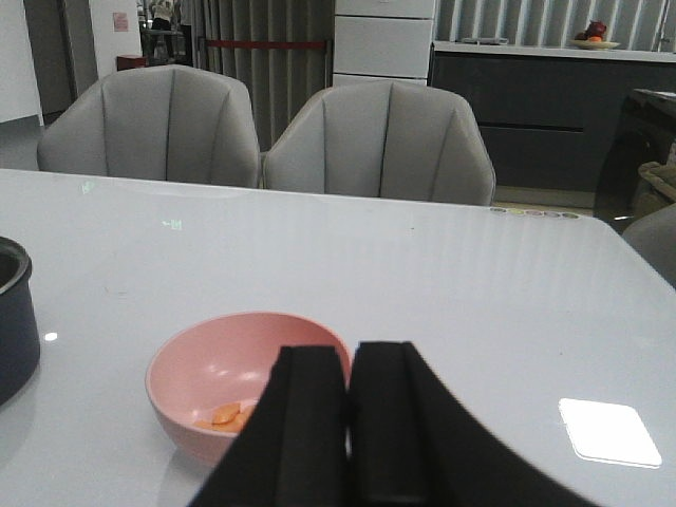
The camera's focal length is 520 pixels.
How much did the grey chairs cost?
Can't tell from the photo

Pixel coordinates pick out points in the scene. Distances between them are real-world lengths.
So how far is the spot at x=163, y=245 from the spot at x=100, y=350? Round it. Don't use digits.
twenty-three centimetres

For the spot at x=620, y=119 and the spot at x=163, y=245, which is farther from the camera?
the spot at x=620, y=119

So how far away from us is the spot at pixel x=227, y=415 in this picture? Round it. Don't use digits.
thirty-eight centimetres

Is the pink bowl at pixel x=227, y=386 at less than 50 centimetres from the camera? (Y/N)
Y

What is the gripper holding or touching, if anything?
Its dark fingers are at the rim of the pink bowl, but it isn't clear whether they are gripping it.

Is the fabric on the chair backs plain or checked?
Plain

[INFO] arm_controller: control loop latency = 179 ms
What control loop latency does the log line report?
The log line reports a control loop latency of 179 ms.

